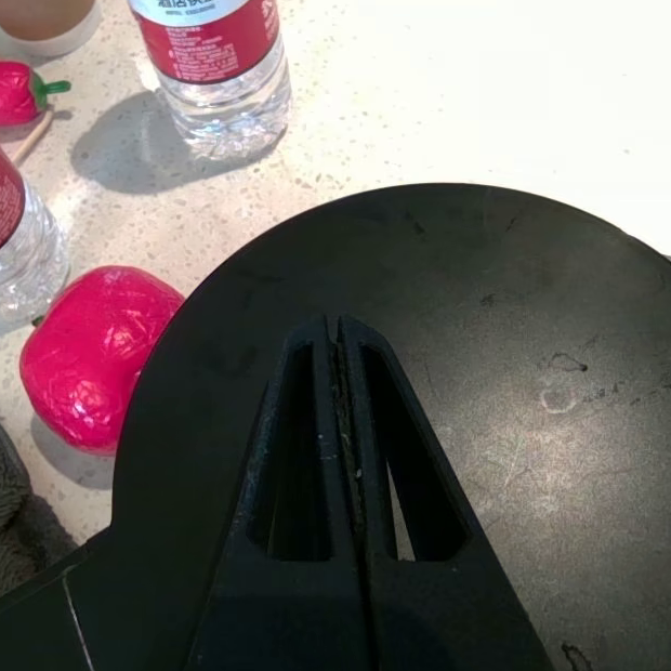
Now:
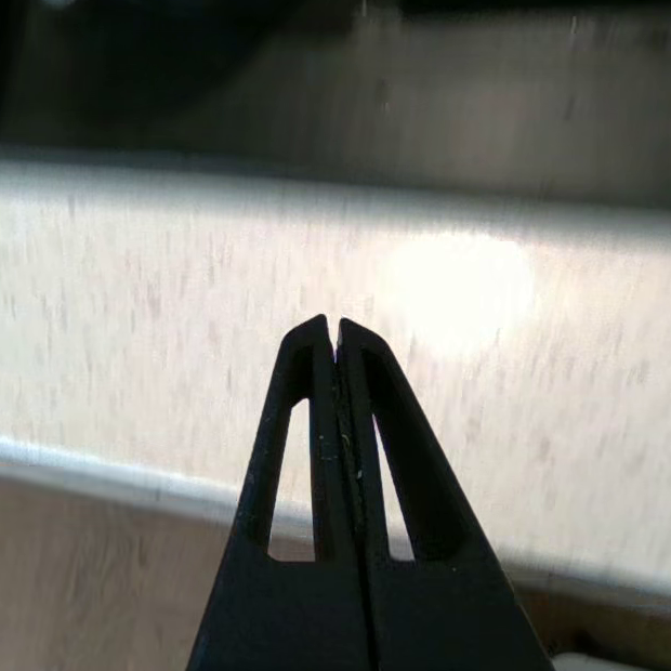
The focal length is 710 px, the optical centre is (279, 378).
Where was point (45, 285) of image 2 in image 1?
out of view
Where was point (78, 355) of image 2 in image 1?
out of view
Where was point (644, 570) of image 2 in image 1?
out of view
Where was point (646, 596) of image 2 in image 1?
out of view
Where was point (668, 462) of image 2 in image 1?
out of view
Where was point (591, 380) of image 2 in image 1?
out of view
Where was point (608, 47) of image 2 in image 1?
out of view
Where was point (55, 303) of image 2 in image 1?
out of view
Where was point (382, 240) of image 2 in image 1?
out of view
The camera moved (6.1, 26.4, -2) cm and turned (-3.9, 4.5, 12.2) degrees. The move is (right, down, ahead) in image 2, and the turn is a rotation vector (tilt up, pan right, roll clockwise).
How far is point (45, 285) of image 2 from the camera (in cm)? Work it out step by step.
Match in image 1: out of view, so can't triangulate
Depth ≈ 28.3 cm
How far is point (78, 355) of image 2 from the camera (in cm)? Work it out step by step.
Match in image 1: out of view, so can't triangulate
Depth ≈ 27.5 cm
